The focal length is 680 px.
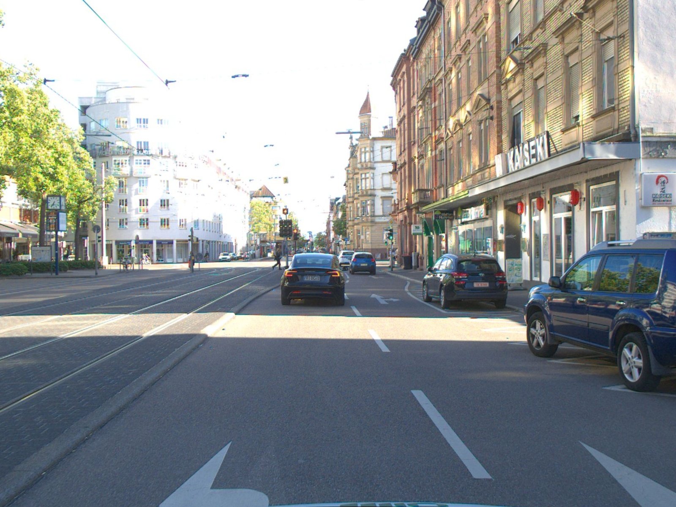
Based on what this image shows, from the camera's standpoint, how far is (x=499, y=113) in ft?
94.9

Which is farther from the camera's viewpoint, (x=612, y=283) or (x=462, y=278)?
(x=462, y=278)

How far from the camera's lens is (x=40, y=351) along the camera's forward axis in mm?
10678

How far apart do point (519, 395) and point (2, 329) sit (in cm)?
1093

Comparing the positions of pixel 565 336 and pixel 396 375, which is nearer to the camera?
pixel 396 375

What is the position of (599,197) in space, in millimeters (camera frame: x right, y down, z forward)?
(7535, -1547, 19450)

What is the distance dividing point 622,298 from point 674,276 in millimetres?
952

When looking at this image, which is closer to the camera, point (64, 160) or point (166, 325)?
point (166, 325)

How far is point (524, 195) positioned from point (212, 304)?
12625 mm

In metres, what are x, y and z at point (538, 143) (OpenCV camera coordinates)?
(6.31, -3.28, 21.23)

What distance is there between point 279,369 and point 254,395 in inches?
62.0

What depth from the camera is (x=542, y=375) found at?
8913 mm

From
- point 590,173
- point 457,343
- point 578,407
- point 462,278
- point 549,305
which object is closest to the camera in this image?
point 578,407

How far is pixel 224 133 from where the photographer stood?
41.2 metres

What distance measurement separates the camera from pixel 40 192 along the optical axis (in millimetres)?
53424

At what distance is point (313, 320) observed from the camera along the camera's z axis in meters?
15.6

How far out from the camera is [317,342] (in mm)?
11989

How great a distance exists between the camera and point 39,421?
6.13 m

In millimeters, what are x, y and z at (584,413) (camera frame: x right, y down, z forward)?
(2465, 1522, 6756)

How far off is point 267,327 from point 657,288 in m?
8.00

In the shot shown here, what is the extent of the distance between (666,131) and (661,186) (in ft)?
4.44

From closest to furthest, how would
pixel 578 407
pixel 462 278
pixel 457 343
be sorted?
pixel 578 407, pixel 457 343, pixel 462 278

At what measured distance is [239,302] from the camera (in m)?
19.9
